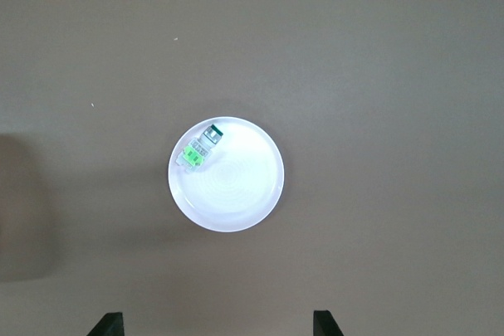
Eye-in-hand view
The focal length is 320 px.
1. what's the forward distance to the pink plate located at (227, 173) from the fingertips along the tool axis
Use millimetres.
368
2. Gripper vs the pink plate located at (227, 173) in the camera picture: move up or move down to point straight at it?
up
